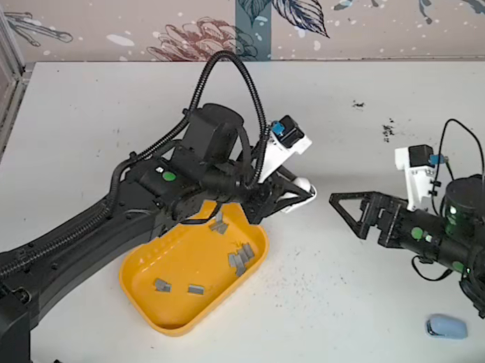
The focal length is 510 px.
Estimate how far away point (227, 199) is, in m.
0.68
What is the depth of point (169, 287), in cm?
88.2
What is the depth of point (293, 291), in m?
0.88
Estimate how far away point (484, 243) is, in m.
0.58
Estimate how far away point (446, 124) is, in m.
0.65
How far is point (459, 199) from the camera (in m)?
0.60
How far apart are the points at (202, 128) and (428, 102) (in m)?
0.71
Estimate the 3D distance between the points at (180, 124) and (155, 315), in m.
0.42
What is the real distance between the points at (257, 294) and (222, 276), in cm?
7.0
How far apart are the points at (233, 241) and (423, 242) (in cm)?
38.0
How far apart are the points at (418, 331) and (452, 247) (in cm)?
28.3
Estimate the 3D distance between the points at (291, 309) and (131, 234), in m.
0.43
